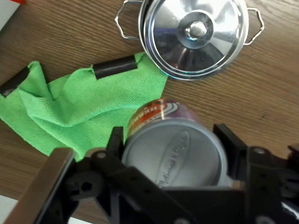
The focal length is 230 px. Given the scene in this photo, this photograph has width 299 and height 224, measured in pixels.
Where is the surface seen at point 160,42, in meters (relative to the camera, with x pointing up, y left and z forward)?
(0.073, -0.011, 0.241)

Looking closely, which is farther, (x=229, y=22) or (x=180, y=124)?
(x=229, y=22)

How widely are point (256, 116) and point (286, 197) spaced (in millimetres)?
201

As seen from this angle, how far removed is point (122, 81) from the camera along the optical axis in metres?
0.264

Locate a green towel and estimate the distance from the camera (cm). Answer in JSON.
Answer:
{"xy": [84, 108], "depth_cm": 26.0}

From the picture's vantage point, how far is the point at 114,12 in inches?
10.11

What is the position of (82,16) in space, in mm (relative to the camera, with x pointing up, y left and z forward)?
(110, 77, 257)

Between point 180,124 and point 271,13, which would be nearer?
point 180,124

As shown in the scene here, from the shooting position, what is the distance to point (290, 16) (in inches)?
10.43

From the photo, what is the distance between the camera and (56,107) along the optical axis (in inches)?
10.23

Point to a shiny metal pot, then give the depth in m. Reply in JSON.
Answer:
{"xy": [193, 35], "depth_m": 0.237}

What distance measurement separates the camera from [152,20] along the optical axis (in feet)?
0.755

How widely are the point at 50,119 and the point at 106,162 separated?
167 millimetres

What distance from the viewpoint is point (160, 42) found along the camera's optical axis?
24.1cm

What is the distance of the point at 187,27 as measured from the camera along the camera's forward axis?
0.766ft

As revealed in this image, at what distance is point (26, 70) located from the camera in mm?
262

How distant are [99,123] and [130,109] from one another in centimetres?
4.4

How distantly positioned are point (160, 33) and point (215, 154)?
0.478 feet

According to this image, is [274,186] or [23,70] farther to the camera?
[23,70]

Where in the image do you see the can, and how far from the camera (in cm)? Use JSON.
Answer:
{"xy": [175, 158], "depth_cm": 14.3}
